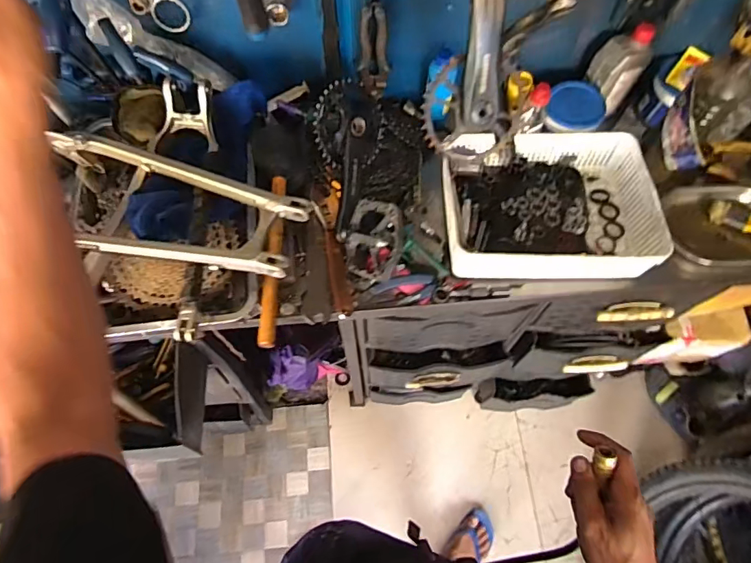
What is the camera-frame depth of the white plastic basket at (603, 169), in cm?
79.0
